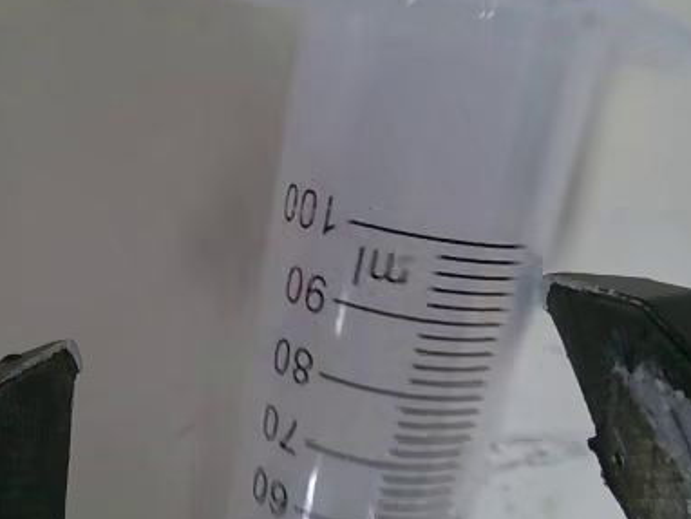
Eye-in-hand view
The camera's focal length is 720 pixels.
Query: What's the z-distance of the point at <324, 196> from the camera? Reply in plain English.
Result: It's 3.6 inches away.
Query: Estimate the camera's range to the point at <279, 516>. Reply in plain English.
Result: Roughly 3.9 inches.
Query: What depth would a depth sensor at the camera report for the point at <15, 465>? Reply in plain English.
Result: About 2.9 inches from the camera.
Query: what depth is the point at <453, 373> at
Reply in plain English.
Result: 3.6 inches, roughly.
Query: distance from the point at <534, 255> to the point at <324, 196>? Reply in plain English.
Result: Roughly 1.0 inches.
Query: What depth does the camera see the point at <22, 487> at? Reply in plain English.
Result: About 2.9 inches from the camera.
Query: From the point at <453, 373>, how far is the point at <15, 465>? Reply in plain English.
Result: Roughly 2.1 inches in a straight line.
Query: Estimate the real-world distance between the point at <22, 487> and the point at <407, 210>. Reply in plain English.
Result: I'd say 2.2 inches.
